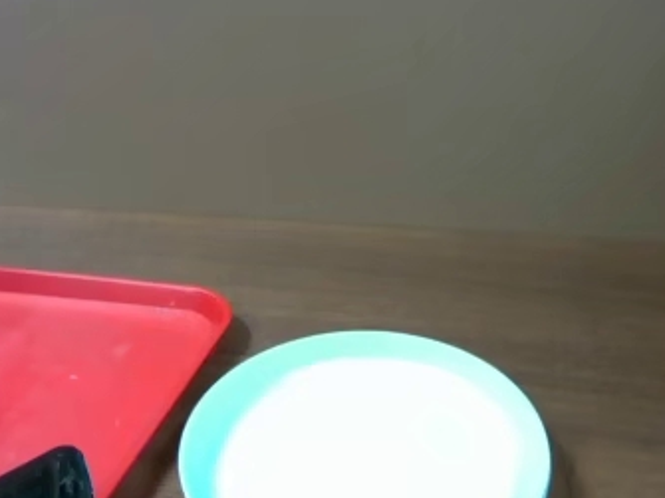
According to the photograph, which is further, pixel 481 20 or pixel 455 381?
pixel 481 20

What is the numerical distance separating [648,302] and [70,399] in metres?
0.41

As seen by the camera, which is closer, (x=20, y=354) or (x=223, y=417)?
(x=223, y=417)

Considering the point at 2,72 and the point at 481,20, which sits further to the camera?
the point at 2,72

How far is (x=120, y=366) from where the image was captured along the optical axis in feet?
1.41

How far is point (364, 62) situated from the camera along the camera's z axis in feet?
1.87

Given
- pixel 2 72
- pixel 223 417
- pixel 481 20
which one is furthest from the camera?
pixel 2 72

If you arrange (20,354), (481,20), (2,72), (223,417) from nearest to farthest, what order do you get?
(223,417)
(20,354)
(481,20)
(2,72)

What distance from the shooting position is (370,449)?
0.35 metres

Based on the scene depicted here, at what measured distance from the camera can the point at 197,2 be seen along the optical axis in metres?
0.58

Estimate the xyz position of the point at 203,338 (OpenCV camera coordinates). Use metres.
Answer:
(-0.087, 0.061, 0.454)

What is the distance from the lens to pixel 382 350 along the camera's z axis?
1.329 feet

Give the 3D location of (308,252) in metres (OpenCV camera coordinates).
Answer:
(-0.019, 0.003, 0.574)

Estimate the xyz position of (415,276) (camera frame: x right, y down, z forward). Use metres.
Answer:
(0.070, 0.023, 0.531)

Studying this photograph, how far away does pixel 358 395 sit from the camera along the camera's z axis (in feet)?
1.25

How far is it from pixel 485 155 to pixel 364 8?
0.17 m

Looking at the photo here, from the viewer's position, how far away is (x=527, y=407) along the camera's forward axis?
1.117 ft

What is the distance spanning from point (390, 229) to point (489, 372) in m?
0.27

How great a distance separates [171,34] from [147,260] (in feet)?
0.67

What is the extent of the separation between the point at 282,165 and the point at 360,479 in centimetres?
36.6

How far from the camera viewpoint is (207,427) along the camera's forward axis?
34.5 centimetres

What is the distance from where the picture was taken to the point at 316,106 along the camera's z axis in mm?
597

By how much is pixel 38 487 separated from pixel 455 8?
523mm
